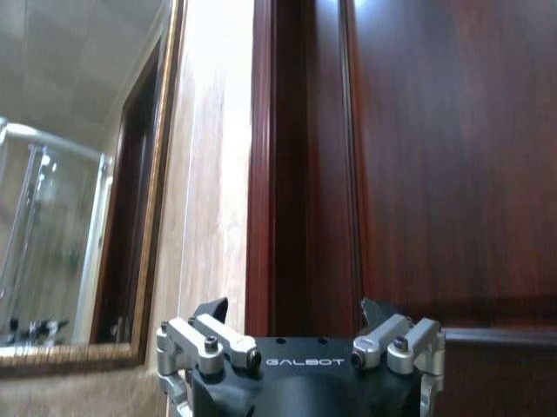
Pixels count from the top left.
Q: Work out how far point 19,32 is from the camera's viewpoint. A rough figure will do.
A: 53 in
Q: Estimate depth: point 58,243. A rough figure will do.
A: 28 in
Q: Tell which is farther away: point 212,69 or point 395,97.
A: Point 212,69
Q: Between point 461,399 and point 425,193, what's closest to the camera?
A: Point 461,399
